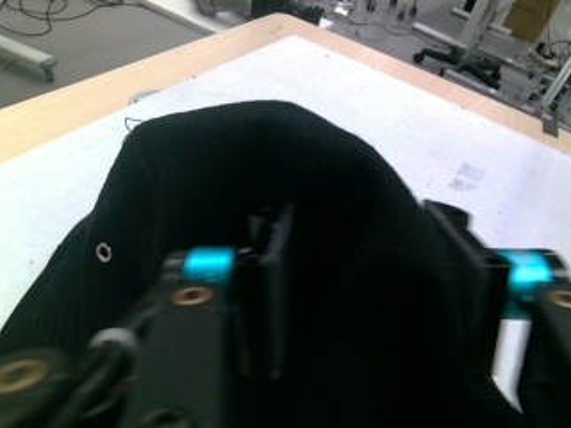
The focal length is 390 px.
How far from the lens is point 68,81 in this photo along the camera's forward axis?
1540 mm

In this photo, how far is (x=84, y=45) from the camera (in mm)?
1759

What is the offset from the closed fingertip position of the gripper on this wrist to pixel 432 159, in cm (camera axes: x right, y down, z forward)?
(12.9, -6.2, 26.7)

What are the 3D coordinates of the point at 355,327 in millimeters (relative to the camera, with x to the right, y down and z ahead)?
(16, 25, 85)

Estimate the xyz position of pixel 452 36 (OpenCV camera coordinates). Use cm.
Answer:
(116.8, -124.3, 260.0)

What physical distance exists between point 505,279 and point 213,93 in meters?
0.377

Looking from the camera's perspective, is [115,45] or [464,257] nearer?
[464,257]

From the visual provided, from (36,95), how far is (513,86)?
7.428ft

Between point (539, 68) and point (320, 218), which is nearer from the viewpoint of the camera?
point (320, 218)

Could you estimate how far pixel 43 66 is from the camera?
1481 mm

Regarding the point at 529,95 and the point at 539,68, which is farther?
the point at 539,68

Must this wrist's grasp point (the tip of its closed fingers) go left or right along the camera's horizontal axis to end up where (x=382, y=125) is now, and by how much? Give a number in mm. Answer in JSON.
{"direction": "right", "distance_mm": 86}

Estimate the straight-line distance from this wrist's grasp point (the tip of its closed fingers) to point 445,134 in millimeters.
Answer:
357

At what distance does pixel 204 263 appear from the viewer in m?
0.083

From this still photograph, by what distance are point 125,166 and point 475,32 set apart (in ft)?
7.970

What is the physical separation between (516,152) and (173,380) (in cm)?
46.4

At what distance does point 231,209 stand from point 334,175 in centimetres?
3.4

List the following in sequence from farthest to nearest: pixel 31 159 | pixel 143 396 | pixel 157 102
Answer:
pixel 157 102 → pixel 31 159 → pixel 143 396

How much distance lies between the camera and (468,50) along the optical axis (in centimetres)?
210.0

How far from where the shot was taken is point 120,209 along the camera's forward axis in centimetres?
12.7

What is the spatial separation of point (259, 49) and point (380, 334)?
0.486 meters

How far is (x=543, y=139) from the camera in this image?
478mm

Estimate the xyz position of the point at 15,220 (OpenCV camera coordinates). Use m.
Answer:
(-0.173, 0.004, 0.264)

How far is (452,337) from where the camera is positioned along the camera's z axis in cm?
7.6

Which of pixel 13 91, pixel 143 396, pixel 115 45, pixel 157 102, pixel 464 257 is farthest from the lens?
pixel 115 45

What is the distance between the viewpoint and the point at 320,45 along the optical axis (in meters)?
0.571

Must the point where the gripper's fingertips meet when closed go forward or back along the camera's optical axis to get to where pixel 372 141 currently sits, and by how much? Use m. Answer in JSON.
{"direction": "forward", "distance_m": 0.273}
